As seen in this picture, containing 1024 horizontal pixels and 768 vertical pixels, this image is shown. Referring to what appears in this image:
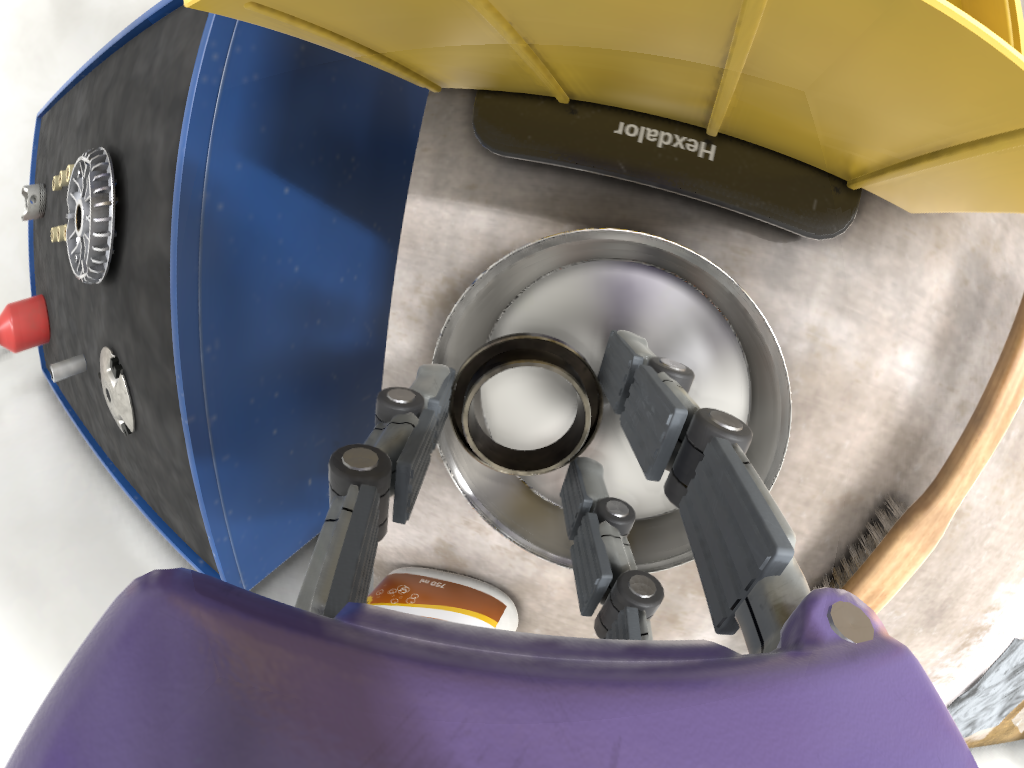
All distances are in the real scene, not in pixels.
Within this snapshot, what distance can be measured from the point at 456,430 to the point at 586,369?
0.178ft

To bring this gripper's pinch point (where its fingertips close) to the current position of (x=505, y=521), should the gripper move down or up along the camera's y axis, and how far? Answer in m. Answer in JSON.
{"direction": "down", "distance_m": 0.050}

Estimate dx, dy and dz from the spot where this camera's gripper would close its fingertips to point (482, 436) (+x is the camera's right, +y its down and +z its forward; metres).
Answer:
(-0.014, 0.004, 0.019)

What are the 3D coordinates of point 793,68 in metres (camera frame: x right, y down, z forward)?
(0.061, -0.068, 0.062)

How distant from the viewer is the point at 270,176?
0.712 feet

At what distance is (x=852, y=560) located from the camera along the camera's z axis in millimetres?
173

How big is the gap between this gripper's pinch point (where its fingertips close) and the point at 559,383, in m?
0.06

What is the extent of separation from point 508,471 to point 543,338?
5.1cm

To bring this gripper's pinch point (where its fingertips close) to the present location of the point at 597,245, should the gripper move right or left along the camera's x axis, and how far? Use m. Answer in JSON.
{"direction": "right", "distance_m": 0.030}

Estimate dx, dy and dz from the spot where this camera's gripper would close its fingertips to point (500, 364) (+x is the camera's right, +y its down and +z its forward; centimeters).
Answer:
(-0.6, -2.3, -0.1)

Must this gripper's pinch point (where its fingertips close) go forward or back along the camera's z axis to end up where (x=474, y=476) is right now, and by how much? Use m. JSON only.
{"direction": "forward", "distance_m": 0.057}

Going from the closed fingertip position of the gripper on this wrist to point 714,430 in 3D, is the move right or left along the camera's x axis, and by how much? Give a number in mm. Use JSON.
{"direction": "right", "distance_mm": 40}

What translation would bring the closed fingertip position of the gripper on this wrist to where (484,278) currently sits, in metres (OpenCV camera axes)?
(-0.013, -0.057, 0.018)

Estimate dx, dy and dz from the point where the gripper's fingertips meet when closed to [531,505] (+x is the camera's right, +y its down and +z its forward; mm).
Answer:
(8, 45, 66)

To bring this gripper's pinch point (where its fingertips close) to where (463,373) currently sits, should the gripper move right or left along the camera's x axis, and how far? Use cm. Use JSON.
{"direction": "left", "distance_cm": 2.0}

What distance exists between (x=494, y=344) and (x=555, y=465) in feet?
0.17

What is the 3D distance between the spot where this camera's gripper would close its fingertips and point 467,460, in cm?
6.5

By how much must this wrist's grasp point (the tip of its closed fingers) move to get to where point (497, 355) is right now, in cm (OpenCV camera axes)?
(-0.7, -2.6, 0.9)

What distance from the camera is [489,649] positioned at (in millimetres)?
35

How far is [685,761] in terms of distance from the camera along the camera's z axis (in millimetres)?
20
